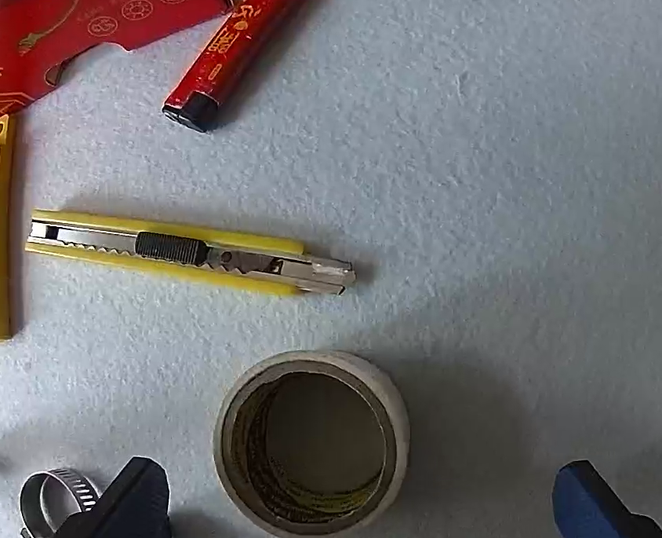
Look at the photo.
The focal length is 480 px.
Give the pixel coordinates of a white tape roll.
column 312, row 444
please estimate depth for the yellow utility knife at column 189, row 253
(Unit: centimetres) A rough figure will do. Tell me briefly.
Depth: 14 cm.
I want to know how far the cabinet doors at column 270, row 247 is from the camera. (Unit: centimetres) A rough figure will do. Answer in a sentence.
No cabinet doors in view, so I can't say.
